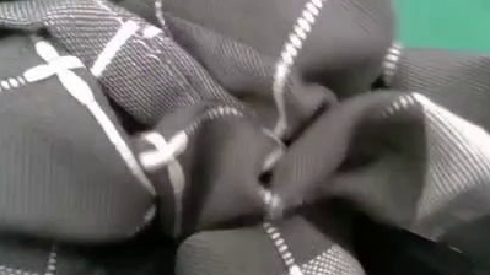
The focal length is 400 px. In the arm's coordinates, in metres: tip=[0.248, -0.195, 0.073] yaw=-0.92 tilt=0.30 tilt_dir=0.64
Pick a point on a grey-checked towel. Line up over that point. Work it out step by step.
Grey-checked towel: pixel (264, 201)
Going straight down, the gripper lands at: (275, 228)
Error right in the picture ~ -0.005 m
Error up in the picture ~ 0.011 m
Picture right, in the arm's axes = (cos(yaw), sin(yaw)) = (cos(-0.92), sin(-0.92)) = (0.606, -0.796)
Picture up, in the arm's axes = (-sin(yaw), cos(yaw)) = (0.796, 0.606)
Move = error right * picture right + error up * picture up = -0.005 * (0.606, -0.796) + 0.011 * (0.796, 0.606) = (0.006, 0.011) m
New position = tip + move = (0.248, -0.195) + (0.006, 0.011) = (0.254, -0.184) m
Distance to move = sqrt(0.006**2 + 0.011**2) = 0.013 m
Lined up before moving (within 0.02 m)? 0.013 < 0.02, so yes
